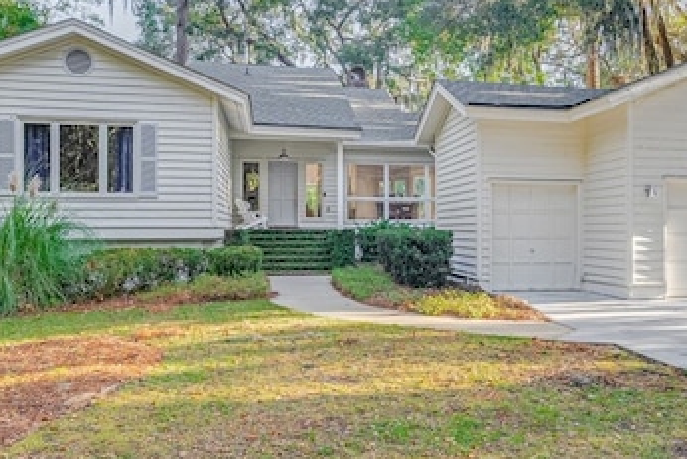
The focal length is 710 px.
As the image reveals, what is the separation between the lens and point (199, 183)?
13539mm

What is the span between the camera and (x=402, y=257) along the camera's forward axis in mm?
11615

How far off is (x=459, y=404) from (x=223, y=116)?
451 inches

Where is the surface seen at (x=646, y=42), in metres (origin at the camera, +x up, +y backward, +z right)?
(4.86, -17.56, 7.85)

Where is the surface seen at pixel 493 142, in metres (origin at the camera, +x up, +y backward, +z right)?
(1.52, -12.05, 2.60)

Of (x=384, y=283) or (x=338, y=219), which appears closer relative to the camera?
(x=384, y=283)

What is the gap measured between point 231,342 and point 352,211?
12.0 metres

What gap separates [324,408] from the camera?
4734mm

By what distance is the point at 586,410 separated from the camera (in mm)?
4482

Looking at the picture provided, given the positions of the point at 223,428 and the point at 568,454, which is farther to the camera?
the point at 223,428

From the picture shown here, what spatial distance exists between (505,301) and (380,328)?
107 inches

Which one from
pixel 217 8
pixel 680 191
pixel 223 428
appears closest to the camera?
pixel 223 428

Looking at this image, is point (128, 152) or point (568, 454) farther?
point (128, 152)

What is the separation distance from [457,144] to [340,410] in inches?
377

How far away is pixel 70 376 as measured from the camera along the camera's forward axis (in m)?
5.94

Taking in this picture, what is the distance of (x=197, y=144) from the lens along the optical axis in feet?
44.4

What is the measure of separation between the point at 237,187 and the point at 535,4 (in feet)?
29.2

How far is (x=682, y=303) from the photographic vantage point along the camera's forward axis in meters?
10.2

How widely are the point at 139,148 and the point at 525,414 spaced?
10.4 meters

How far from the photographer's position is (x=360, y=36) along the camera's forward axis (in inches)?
1244

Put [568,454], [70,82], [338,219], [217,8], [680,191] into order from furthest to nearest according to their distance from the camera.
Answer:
[217,8]
[338,219]
[70,82]
[680,191]
[568,454]

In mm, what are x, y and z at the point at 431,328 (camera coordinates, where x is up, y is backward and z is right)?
(-1119, -7949, 1007)

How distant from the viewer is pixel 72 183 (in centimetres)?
1325
